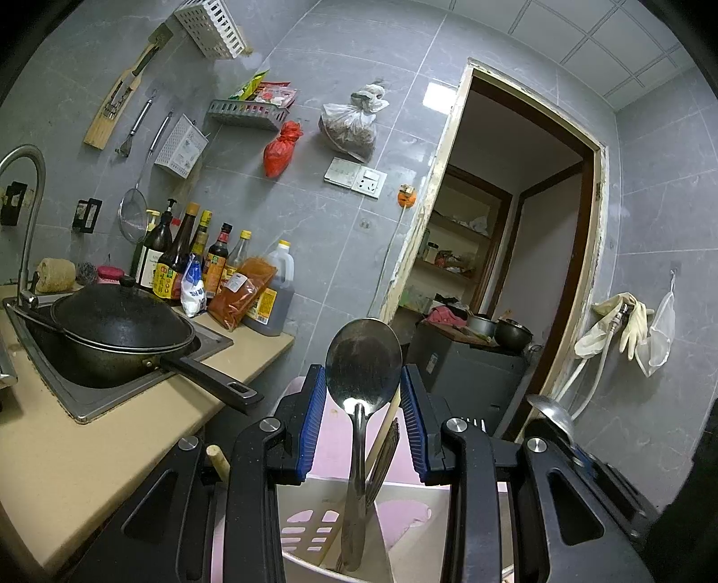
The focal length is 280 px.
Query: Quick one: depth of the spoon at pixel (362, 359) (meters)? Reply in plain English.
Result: Depth: 0.113 metres.
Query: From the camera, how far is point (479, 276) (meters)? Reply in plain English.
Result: Looks like 2.049 metres.
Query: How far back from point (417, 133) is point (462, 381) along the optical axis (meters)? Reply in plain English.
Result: 0.430 metres more distance.
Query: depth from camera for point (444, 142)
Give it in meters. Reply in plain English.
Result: 0.759 metres.
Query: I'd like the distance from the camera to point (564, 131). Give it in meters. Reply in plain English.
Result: Depth: 0.798 metres.
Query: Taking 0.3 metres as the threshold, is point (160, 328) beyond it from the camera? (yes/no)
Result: Yes.
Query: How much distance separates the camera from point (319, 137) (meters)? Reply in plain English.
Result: About 0.746 metres.
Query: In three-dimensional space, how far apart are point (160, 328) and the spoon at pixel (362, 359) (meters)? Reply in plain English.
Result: They're about 0.416 metres apart.
